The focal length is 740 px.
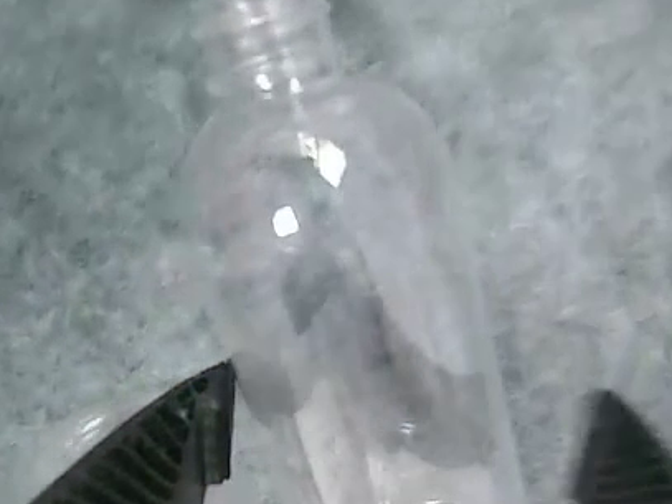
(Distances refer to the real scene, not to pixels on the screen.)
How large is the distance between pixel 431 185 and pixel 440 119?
0.039ft

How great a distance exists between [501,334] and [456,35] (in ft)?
0.185

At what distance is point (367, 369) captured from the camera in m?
0.135

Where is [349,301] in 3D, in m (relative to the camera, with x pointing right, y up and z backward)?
(0.003, -0.009, -0.141)

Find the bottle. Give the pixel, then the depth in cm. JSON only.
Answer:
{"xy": [355, 339], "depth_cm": 13.7}

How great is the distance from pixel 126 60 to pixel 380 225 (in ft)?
0.172

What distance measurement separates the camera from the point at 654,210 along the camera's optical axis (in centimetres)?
13.8

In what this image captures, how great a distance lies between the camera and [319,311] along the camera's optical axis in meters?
0.141

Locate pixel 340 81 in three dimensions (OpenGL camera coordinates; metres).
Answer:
(0.001, 0.029, -0.128)

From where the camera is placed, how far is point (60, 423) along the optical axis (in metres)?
0.149

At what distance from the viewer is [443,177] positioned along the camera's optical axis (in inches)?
5.27

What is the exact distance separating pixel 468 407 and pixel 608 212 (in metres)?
0.045

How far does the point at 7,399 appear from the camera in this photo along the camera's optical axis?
0.146m

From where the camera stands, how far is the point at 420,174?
5.26 inches

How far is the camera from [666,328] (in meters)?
0.146
